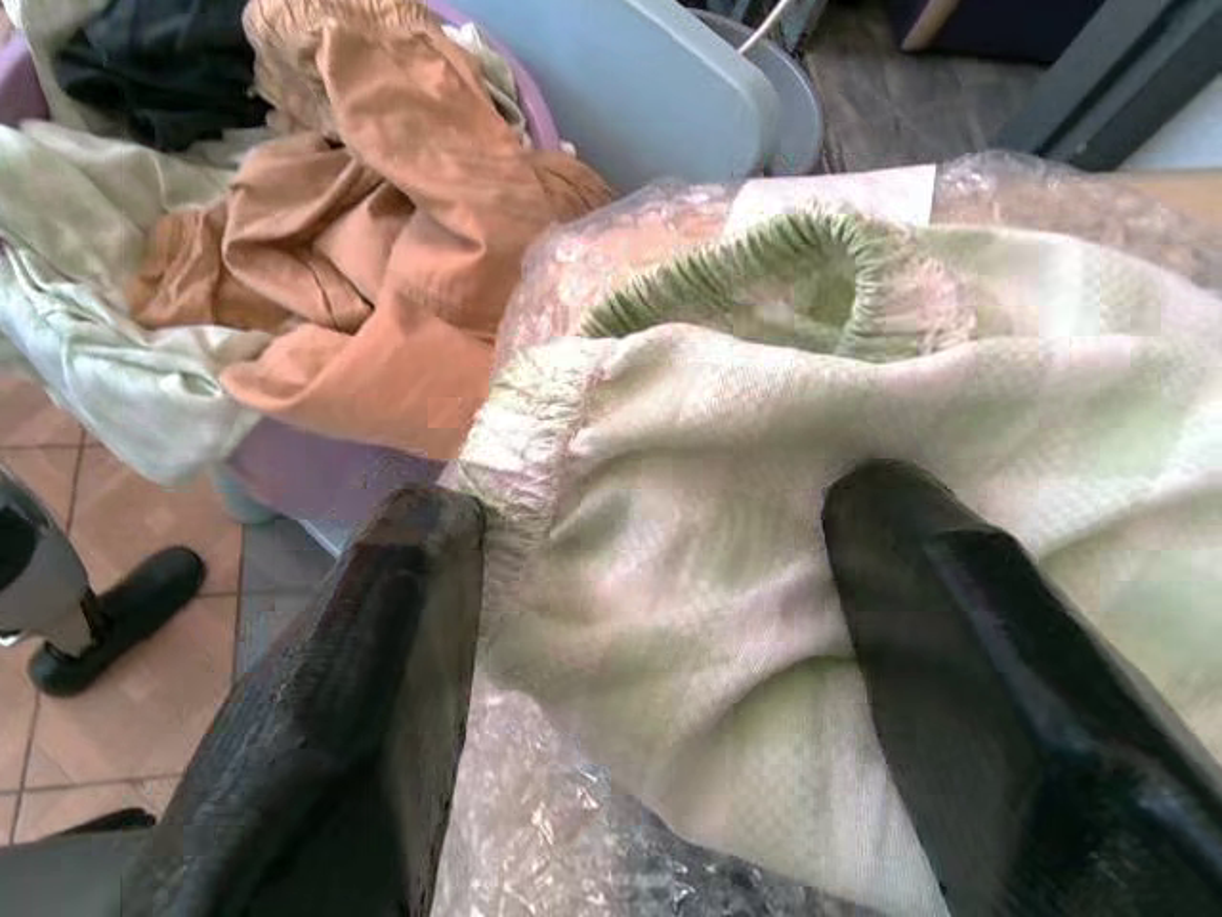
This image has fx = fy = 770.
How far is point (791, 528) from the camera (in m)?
0.102
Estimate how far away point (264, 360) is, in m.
0.372
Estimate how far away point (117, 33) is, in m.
0.404
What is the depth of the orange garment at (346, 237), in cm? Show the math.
Physical size: about 20.5 cm
Endpoints: (247, 403), (460, 50)
Apparent size = sqrt((460 - 247)^2 + (403 - 50)^2) = 412 px
Depth = focal length * physical size / apparent size = 770 * 20.5 / 412 = 38.3 cm
